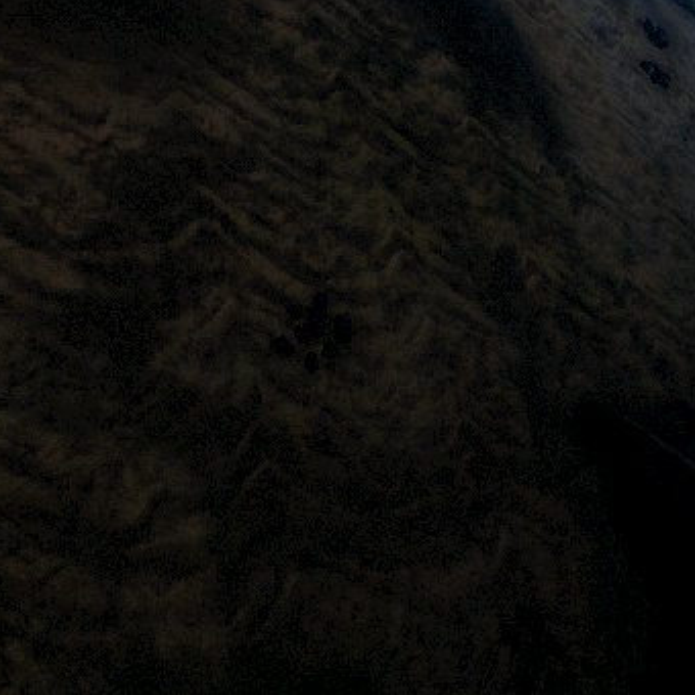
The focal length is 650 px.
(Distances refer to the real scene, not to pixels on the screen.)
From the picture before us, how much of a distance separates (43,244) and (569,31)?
781cm

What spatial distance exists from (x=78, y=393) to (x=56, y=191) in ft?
3.47

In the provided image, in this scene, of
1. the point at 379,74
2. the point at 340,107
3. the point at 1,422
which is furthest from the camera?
the point at 379,74

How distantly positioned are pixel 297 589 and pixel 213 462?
0.67 meters

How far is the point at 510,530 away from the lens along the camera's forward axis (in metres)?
3.72

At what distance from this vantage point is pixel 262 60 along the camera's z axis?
182 inches

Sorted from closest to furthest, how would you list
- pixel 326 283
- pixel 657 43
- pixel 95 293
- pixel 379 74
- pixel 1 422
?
pixel 1 422
pixel 95 293
pixel 326 283
pixel 379 74
pixel 657 43

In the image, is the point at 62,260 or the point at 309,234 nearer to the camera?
the point at 62,260

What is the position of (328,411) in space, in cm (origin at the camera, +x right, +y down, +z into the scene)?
(-11, 35, 337)

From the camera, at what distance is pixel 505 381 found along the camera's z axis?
4369 mm

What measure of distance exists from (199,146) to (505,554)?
2884 mm

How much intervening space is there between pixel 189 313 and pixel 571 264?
3704mm

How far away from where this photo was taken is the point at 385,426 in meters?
3.57

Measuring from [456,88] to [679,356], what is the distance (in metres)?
3.10

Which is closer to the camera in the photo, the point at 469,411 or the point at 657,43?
the point at 469,411

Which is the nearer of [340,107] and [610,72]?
[340,107]

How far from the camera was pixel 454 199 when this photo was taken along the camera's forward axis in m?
5.18

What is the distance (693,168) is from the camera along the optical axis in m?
8.98

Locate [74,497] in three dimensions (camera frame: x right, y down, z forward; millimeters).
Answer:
(-1048, 580, 2411)

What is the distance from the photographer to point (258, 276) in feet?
11.7

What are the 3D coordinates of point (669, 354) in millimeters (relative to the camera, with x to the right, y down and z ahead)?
(2848, 96, 5980)

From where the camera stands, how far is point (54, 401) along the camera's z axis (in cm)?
256

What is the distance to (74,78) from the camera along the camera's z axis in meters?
3.54
